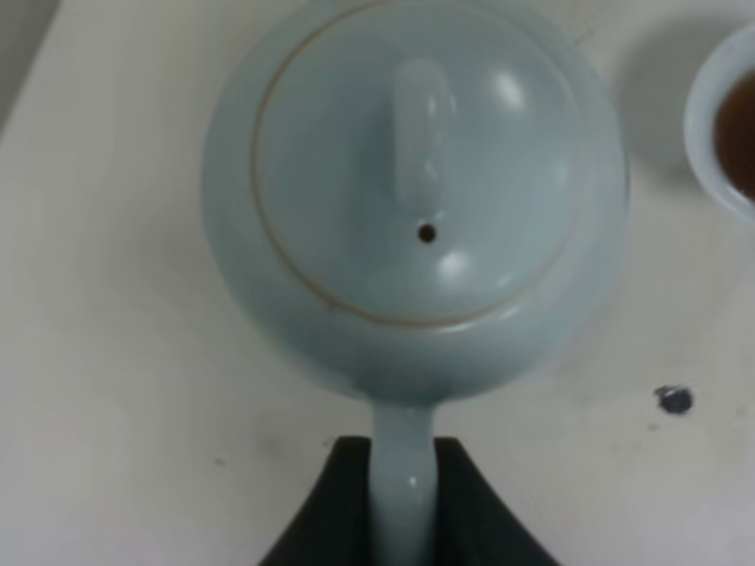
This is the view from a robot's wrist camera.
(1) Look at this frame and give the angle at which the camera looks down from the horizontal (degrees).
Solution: 73°
